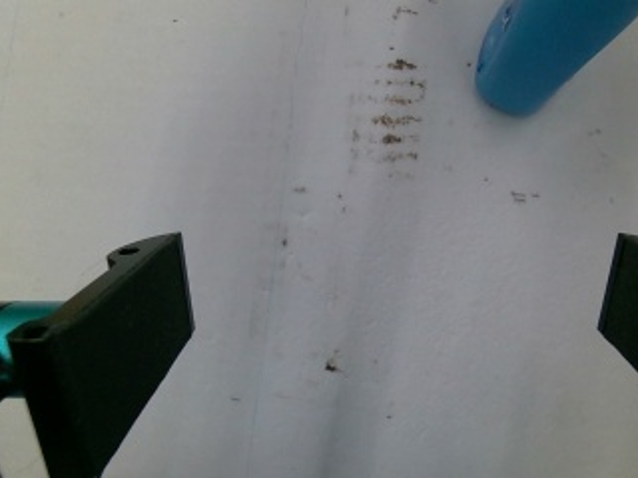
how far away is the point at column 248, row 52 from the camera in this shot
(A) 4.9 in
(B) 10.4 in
B
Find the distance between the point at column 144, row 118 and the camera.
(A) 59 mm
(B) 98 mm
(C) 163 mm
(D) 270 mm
D
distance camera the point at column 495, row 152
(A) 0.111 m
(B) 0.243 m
B
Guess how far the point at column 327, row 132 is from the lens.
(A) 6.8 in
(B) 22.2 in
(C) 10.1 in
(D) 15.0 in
C
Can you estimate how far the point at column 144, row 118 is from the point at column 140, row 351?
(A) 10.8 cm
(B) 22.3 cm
B
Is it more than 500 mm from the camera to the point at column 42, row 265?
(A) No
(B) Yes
A
